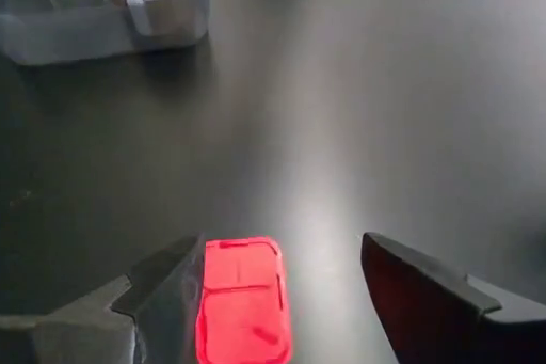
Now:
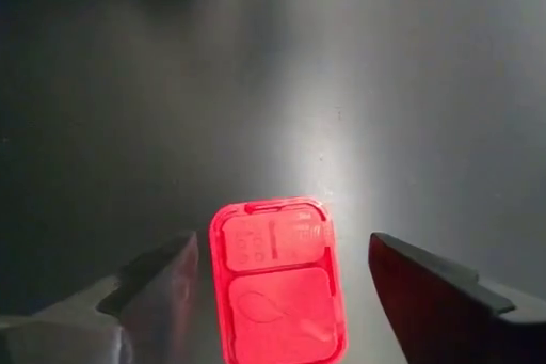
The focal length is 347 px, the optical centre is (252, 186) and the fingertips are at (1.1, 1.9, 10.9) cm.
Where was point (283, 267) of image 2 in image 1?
[245, 288]
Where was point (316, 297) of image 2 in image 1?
[268, 311]
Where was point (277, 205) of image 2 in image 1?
[243, 242]
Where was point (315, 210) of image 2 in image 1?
[270, 248]
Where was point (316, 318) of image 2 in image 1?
[268, 328]
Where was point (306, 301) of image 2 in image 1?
[261, 314]
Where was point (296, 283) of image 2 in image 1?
[255, 300]
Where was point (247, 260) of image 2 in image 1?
[219, 282]
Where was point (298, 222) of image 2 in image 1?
[257, 255]
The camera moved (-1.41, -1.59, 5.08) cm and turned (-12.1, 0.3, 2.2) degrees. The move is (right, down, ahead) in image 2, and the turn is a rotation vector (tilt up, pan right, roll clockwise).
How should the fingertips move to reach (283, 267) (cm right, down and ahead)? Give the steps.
Match in image 1: (245, 288)
Lens distortion: small
With the camera's turn undone = (245, 288) rotated by (12.1, -0.3, -2.2) degrees = (246, 212)
Shift in y = 212 − 267 = -55 px
Pixels from centre = 212 − 186 = 26 px
Depth = (focal length × move down − pixels from centre × move ahead) ÷ shift = (347 × (-1.59) − 26 × 5.08) ÷ (-55) = (-551.73 − 132.08) ÷ (-55) = -683.81 ÷ (-55) = 12.4 cm
Right of the camera = (x − centre x) × depth ÷ focal length = (283 − 252) × 12.4 ÷ 347 = 1.1 cm
Down from the camera = (y − centre y) × depth ÷ focal length = (267 − 186) × 12.4 ÷ 347 = 2.9 cm
Offset = (right, down, depth) − fingertips = (1.1, 2.9, 12.4) − (1.1, 1.9, 10.9) = (0.0, 1.0, 1.5) cm
Between the fingers? maybe
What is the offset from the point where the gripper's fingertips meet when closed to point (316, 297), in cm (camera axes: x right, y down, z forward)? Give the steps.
Match in image 1: (268, 311)
Lens distortion: small
With the camera's turn undone = (268, 311) rotated by (12.1, -0.3, -2.2) degrees = (269, 232)
Shift in y = 232 − 297 = -65 px
Pixels from centre = 232 − 186 = 46 px
Depth = (focal length × move down − pixels from centre × move ahead) ÷ shift = (347 × (-1.59) − 46 × 5.08) ÷ (-65) = (-551.73 − 233.68) ÷ (-65) = -785.41 ÷ (-65) = 12.1 cm
Right of the camera = (x − centre x) × depth ÷ focal length = (316 − 252) × 12.1 ÷ 347 = 2.2 cm
Down from the camera = (y − centre y) × depth ÷ focal length = (297 − 186) × 12.1 ÷ 347 = 3.9 cm
Offset = (right, down, depth) − fingertips = (2.2, 3.9, 12.1) − (1.1, 1.9, 10.9) = (1.1, 2.0, 1.2) cm
Between the fingers? no
